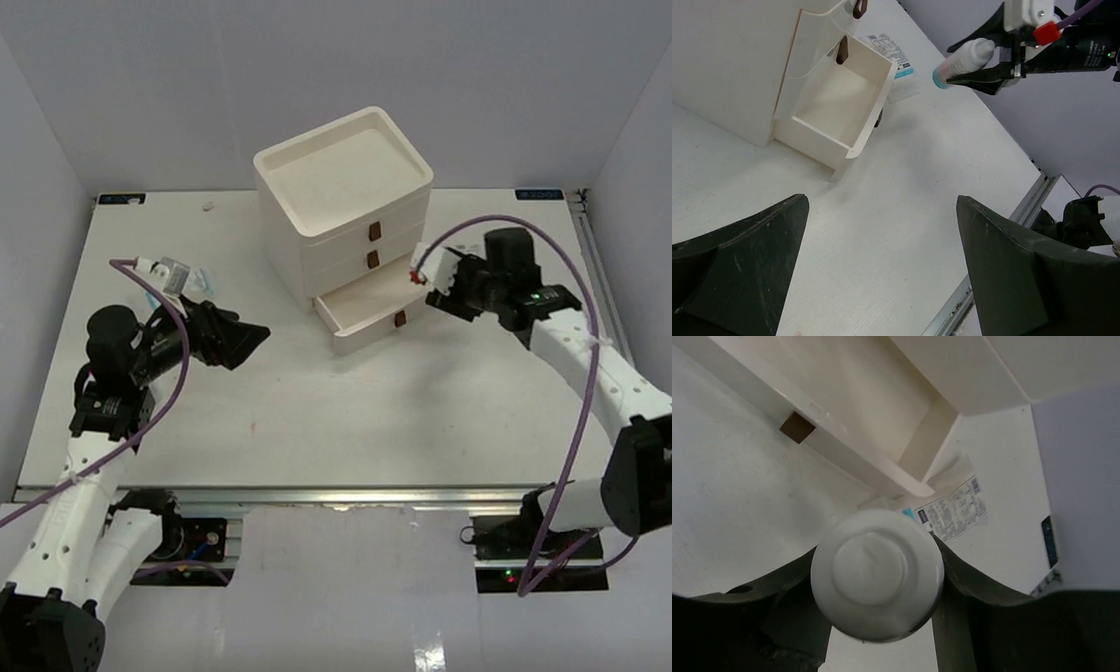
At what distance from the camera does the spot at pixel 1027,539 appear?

Approx. 0.492 metres.

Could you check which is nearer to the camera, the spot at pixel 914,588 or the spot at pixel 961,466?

The spot at pixel 914,588.

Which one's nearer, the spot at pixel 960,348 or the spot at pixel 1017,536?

The spot at pixel 960,348.

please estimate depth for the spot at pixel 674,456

Approx. 0.220 metres.

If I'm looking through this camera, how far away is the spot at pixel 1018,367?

Approx. 0.198 metres.

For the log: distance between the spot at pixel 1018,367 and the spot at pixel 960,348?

Approx. 0.046 metres.

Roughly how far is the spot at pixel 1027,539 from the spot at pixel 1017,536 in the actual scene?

Approx. 0.031 metres.

